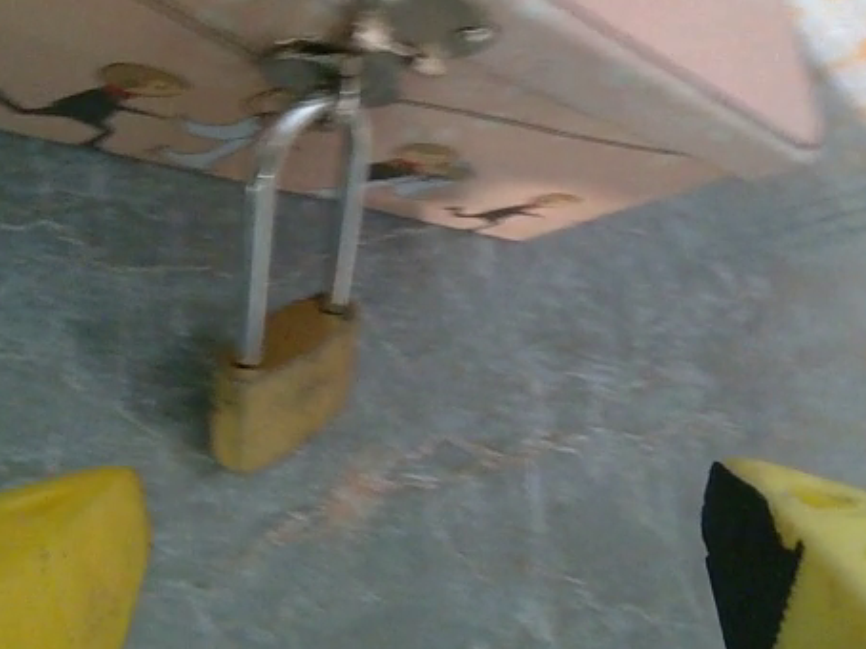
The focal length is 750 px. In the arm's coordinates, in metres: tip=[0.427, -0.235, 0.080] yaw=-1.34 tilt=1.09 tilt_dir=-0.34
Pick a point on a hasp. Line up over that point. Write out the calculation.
Hasp: at (412, 21)
Spot straight below the gripper: (173, 510)
Offset right in the picture ~ -0.014 m (as if seen from straight overhead; perspective puts the point's pixel right of the landing spot)
Offset up in the picture ~ 0.058 m
Picture right, in the arm's axes = (cos(yaw), sin(yaw)) = (cos(-1.34), sin(-1.34)) = (0.229, -0.973)
Picture up, in the arm's axes = (-sin(yaw), cos(yaw)) = (0.973, 0.229)
Move = offset right * picture right + offset up * picture up = -0.014 * (0.229, -0.973) + 0.058 * (0.973, 0.229) = (0.053, 0.027) m
Goal = tip + move = (0.427, -0.235) + (0.053, 0.027) = (0.480, -0.208) m
Length of the move = sqrt(0.053**2 + 0.027**2) = 0.059 m
Already lined up (within 0.02 m)? 0.059 >= 0.02, so no
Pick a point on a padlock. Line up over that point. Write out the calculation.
Padlock: at (283, 382)
Spot straight below the gripper: (173, 510)
Offset right in the picture ~ 0.007 m
Offset up in the picture ~ 0.020 m
Picture right, in the arm's axes = (cos(yaw), sin(yaw)) = (cos(-1.34), sin(-1.34)) = (0.229, -0.973)
Picture up, in the arm's axes = (-sin(yaw), cos(yaw)) = (0.973, 0.229)
Move = offset right * picture right + offset up * picture up = 0.007 * (0.229, -0.973) + 0.020 * (0.973, 0.229) = (0.021, -0.002) m
Goal = tip + move = (0.427, -0.235) + (0.021, -0.002) = (0.448, -0.237) m
Length of the move = sqrt(0.021**2 + (-0.002)**2) = 0.021 m
Already lined up (within 0.02 m)? 0.021 >= 0.02, so no
